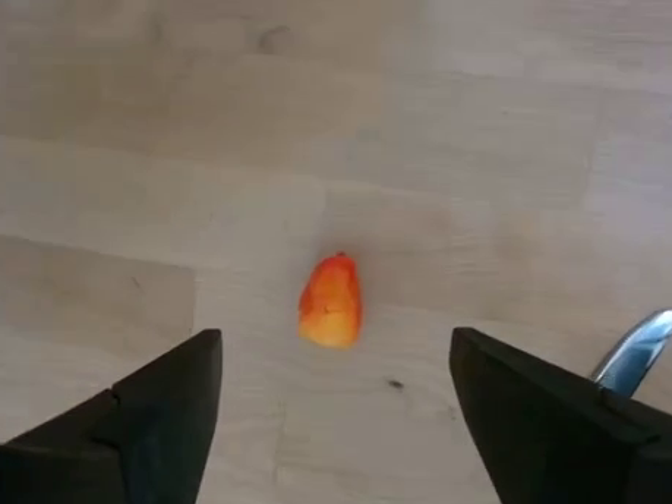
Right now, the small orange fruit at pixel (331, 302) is 6.8 centimeters from the gripper tips.
